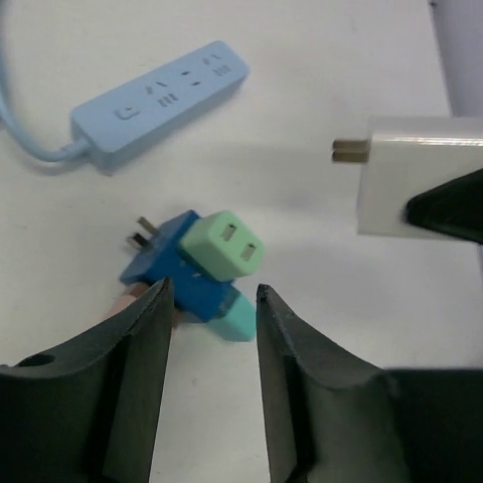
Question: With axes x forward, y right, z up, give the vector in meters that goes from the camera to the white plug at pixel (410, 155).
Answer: (0.168, 0.077, 0.038)

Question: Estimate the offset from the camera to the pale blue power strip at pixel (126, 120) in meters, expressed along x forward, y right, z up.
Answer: (0.292, -0.078, 0.092)

